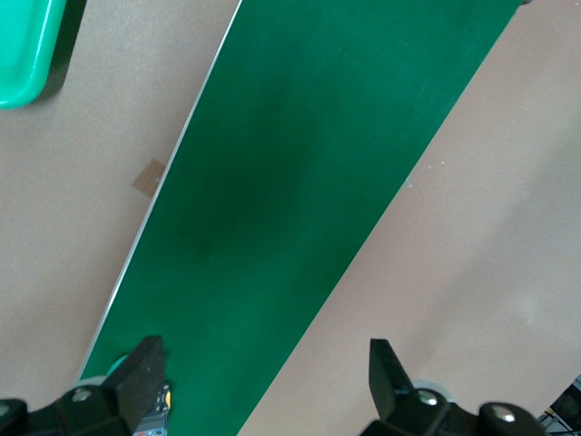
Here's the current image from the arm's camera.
**Is the green tray near x=29, y=22 left or right of the gripper, and by how much? Answer in a sentence.**
I'd say 150 millimeters to the left.

**For the green tray near x=29, y=22, give the up-or-down offset from the gripper's boresight in the wrist image. Tell me briefly.**
Should be 174 millimeters up.

**Suppose you drive the end effector forward by 40 millimeters. Would you still come up short of the green tray near x=29, y=22? (yes/no)**
yes

